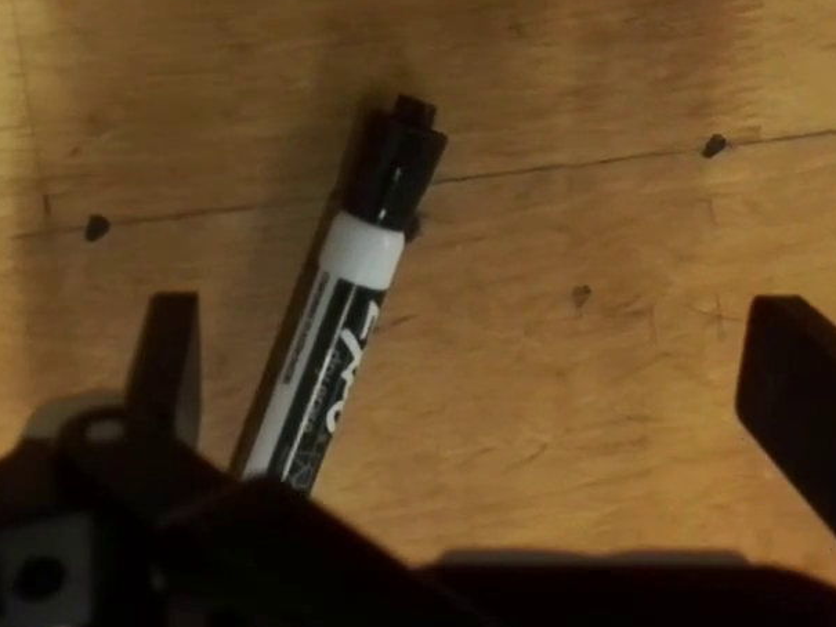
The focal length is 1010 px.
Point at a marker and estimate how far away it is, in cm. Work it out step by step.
Position in the image: (346, 301)
Opposite edges: (300, 277), (380, 308)
Span in pixels = √((380 − 300)² + (308 − 277)²) = 86 px
Actual span ≈ 1.9 cm
Distance from the camera = focal length × actual span ÷ span in pixels = 1010 × 1.9 ÷ 86 = 22.3 cm
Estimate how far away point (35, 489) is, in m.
0.112
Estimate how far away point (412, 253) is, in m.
0.239
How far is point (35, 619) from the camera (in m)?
0.114
